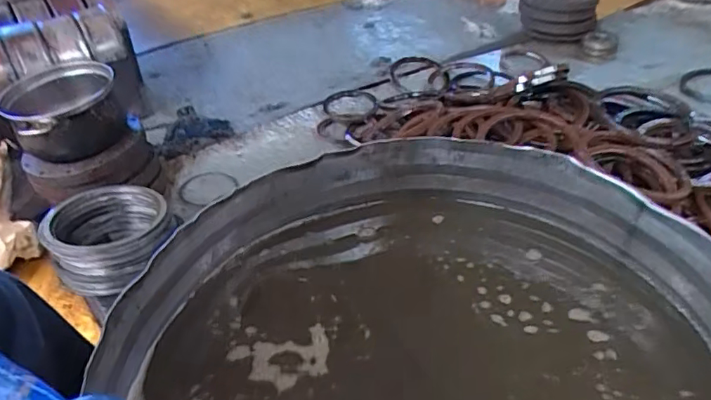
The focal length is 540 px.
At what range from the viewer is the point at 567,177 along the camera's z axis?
2.102 feet

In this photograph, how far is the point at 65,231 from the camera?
116.8 cm

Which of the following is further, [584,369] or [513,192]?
[513,192]

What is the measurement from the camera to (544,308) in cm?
57.2

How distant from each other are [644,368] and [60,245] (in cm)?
95.1

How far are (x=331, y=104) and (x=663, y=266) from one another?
1.307 m

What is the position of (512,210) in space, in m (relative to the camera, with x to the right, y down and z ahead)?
(0.203, 0.013, 0.702)

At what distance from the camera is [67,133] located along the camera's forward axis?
1.156 m

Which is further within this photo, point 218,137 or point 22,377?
point 218,137

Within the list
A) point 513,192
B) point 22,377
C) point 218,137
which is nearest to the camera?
point 22,377

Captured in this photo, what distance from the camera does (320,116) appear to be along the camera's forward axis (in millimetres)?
1638

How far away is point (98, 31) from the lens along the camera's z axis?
1858 millimetres

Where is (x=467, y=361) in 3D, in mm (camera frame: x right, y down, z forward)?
(108, 156, 524)

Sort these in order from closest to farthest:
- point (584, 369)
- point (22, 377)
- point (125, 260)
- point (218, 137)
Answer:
point (22, 377), point (584, 369), point (125, 260), point (218, 137)

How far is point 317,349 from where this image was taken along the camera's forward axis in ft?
1.783

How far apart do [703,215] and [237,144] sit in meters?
1.104

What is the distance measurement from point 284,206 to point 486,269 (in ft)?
0.842

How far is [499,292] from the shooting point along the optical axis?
0.590 m

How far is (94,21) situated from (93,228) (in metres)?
1.051

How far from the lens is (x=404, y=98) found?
5.843 ft

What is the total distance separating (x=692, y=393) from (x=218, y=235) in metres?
0.502

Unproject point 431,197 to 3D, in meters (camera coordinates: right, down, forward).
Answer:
(0.101, -0.003, 0.729)

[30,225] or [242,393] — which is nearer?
[242,393]
